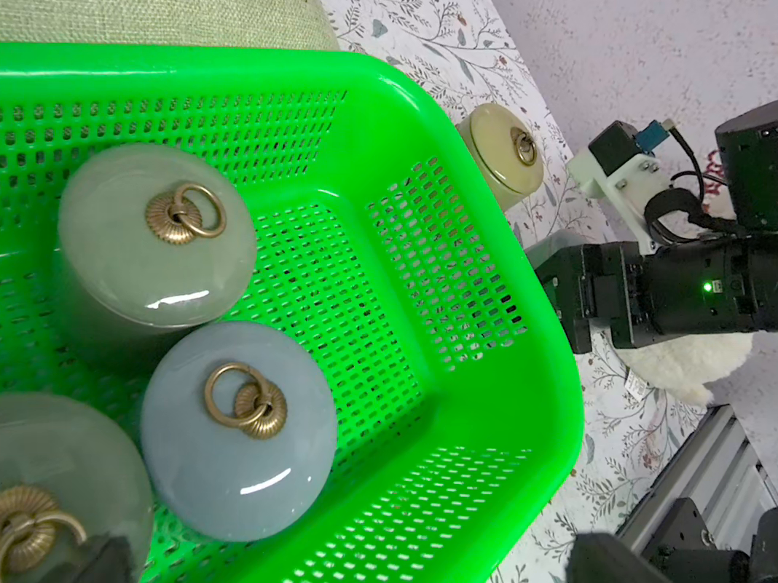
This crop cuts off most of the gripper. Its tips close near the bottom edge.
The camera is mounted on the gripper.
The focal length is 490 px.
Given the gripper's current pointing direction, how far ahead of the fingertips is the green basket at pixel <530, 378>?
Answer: 19.1 centimeters
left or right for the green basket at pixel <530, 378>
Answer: right
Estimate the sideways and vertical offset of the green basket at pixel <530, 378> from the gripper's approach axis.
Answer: 10.7 centimeters to the right and 10.5 centimeters down
